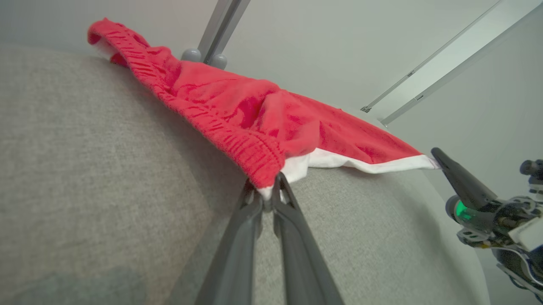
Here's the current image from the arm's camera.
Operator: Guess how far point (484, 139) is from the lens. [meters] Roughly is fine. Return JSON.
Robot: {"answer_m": 0.66}
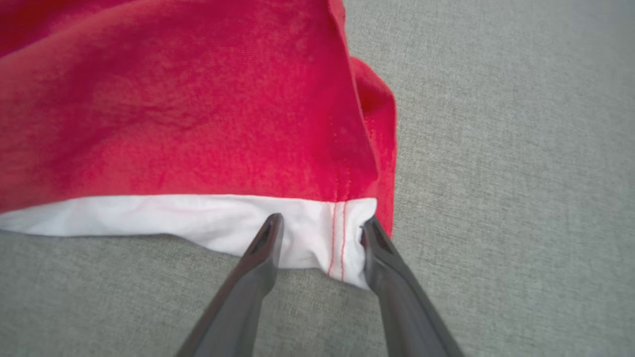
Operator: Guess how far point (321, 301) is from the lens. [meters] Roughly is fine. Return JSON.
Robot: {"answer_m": 0.10}
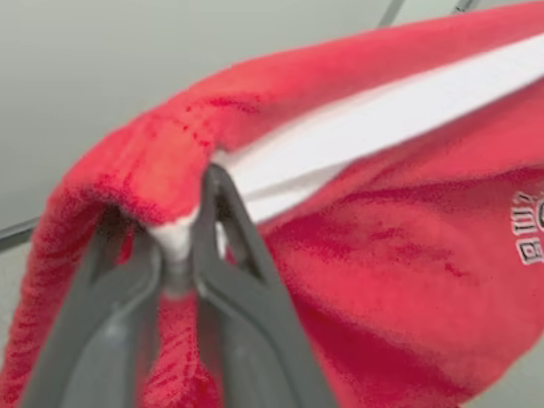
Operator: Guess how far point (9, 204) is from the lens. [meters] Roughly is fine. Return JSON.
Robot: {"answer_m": 0.65}
